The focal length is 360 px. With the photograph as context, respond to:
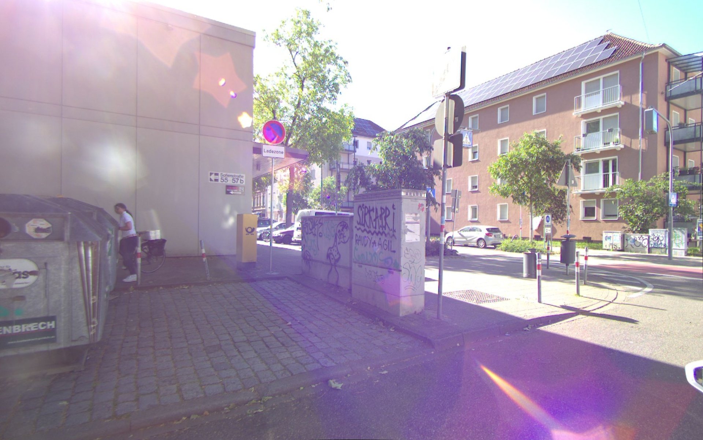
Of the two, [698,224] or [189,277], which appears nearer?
[189,277]

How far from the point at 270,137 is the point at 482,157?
2875 cm

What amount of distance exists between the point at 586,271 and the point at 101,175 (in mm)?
14000

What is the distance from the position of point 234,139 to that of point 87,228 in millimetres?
8659

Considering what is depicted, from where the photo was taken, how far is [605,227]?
25.0m

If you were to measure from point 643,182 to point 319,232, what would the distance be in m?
24.8

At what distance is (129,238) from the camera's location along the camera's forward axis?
301 inches

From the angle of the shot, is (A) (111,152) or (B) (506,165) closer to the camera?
(A) (111,152)

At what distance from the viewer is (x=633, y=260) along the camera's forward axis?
14962 millimetres

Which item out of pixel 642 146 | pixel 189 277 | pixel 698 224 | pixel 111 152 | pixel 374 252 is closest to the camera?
pixel 374 252

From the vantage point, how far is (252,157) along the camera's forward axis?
13533 millimetres

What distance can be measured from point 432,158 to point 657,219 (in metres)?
25.6

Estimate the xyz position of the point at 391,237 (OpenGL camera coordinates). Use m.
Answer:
(0.57, -0.23, -5.60)

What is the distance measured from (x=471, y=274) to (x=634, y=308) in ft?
11.8

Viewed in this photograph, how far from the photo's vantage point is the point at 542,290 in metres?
7.47

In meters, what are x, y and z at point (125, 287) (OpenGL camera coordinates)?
(-4.38, -1.19, -6.92)

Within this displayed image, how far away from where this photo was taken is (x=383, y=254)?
575 centimetres

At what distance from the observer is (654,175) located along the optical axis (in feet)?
75.1

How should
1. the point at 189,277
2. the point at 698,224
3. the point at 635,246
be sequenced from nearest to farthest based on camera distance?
the point at 189,277 → the point at 698,224 → the point at 635,246

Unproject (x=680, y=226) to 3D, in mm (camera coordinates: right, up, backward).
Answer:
(17060, -193, -18823)

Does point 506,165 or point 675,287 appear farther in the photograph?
point 506,165

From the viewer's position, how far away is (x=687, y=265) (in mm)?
13103

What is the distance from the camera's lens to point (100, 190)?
984 cm
